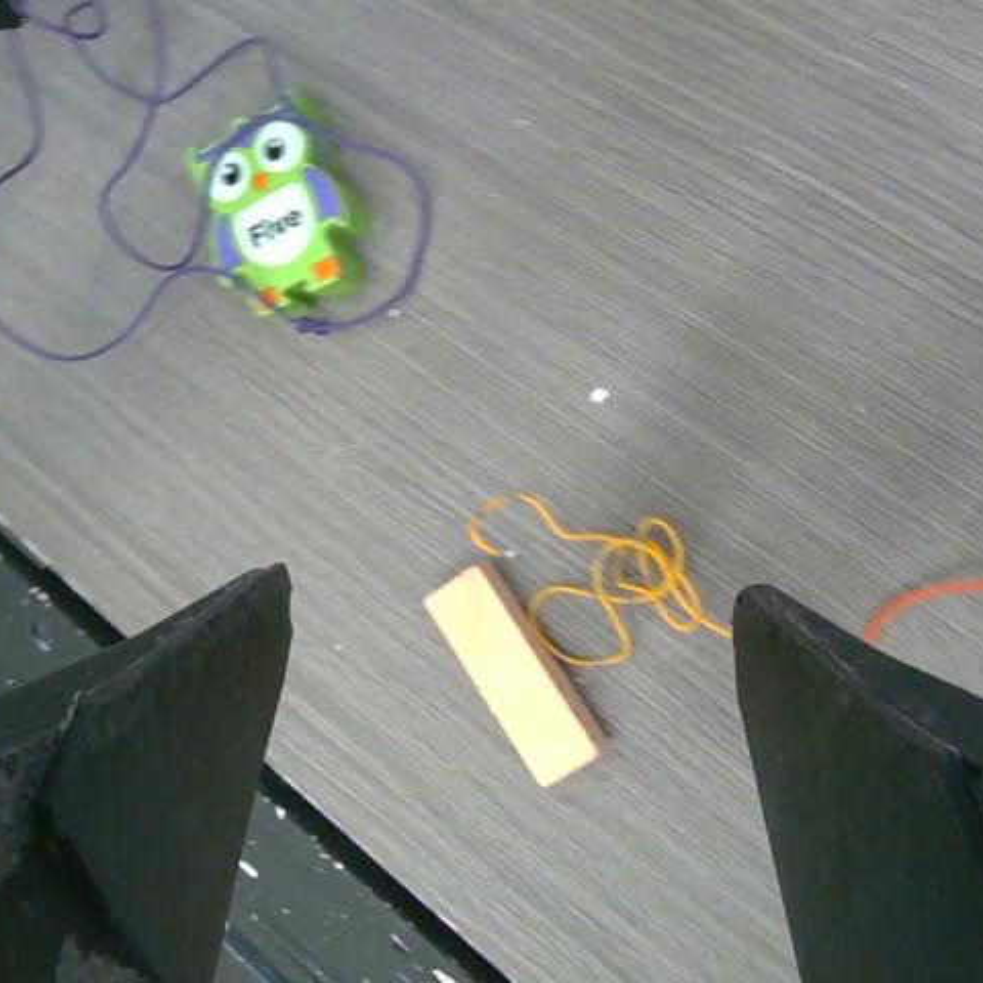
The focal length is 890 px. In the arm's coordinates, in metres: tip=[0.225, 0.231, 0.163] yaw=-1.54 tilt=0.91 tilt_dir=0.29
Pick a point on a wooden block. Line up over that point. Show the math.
Wooden block: pixel (474, 609)
Spot straight below the gripper: (658, 538)
Offset right in the picture ≈ -0.061 m
Offset up in the picture ≈ -0.025 m
Picture right, in the arm's axes = (cos(yaw), sin(yaw)) = (cos(-1.54), sin(-1.54)) = (0.031, -1.000)
Picture up, in the arm's axes = (-sin(yaw), cos(yaw)) = (1.000, 0.031)
Move = offset right × picture right + offset up × picture up = -0.061 × (0.031, -1.000) + (-0.025) × (1.000, 0.031) = (-0.027, 0.060) m
Goal = tip + move = (0.225, 0.231) + (-0.027, 0.060) = (0.198, 0.291) m
Distance to move = √((-0.027)² + 0.060²) = 0.066 m
Lined up to begin with (within 0.02 m)? 0.066 ≥ 0.02, so no
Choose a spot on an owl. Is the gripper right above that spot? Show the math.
Owl: pixel (287, 220)
Spot straight below the gripper: (658, 538)
Offset right in the picture ≈ -0.126 m
Offset up in the picture ≈ 0.109 m
Picture right, in the arm's axes = (cos(yaw), sin(yaw)) = (cos(-1.54), sin(-1.54)) = (0.031, -1.000)
Picture up, in the arm's axes = (-sin(yaw), cos(yaw)) = (1.000, 0.031)
Move = offset right × picture right + offset up × picture up = -0.126 × (0.031, -1.000) + 0.109 × (1.000, 0.031) = (0.105, 0.129) m
Goal = tip + move = (0.225, 0.231) + (0.105, 0.129) = (0.330, 0.360) m
Distance to move = √(0.105² + 0.129²) = 0.166 m
Lined up (within 0.02 m)? 0.166 ≥ 0.02, so no
